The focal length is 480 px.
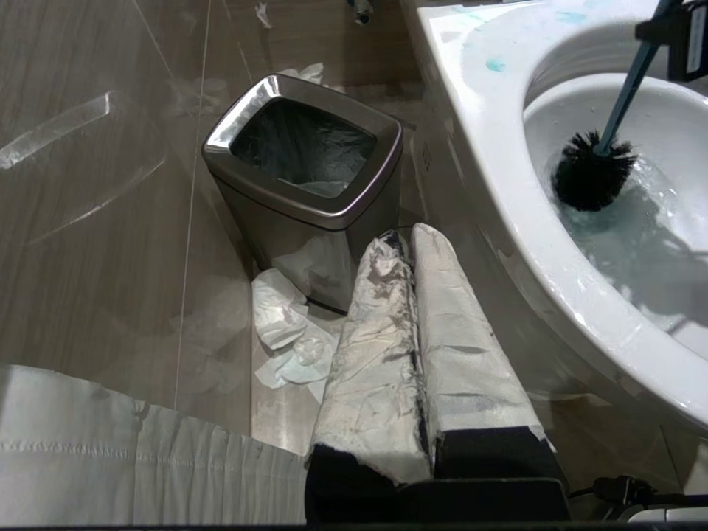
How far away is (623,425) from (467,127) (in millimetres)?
538

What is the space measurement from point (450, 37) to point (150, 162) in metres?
0.33

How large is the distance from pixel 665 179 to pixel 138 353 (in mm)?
612

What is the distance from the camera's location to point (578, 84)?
53.9 centimetres

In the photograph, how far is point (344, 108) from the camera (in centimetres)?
64.3

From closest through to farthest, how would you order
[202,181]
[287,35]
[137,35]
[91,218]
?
[91,218] → [137,35] → [202,181] → [287,35]

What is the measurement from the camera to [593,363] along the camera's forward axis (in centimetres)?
36.4

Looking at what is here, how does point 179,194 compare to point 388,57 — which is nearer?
point 179,194

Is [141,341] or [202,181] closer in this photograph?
[141,341]

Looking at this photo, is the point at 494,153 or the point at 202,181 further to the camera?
the point at 202,181

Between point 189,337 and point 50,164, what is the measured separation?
0.817 ft

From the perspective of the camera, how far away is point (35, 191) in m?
0.29

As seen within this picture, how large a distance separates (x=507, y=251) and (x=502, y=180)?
0.211ft

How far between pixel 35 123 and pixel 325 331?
0.53 m

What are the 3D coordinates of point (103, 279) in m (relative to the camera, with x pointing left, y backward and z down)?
(0.185, -0.358, 0.010)

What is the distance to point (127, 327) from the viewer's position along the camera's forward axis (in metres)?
0.38

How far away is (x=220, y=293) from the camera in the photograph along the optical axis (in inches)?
25.54

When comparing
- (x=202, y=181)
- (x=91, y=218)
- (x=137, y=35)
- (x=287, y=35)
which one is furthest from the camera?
(x=287, y=35)

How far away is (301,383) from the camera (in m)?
0.74

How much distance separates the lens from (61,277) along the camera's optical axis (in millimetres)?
309

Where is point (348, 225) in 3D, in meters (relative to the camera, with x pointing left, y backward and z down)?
(0.005, -0.565, -0.047)

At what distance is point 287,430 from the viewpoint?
70.7cm

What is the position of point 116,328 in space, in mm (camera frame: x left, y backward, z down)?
(180, -366, 48)
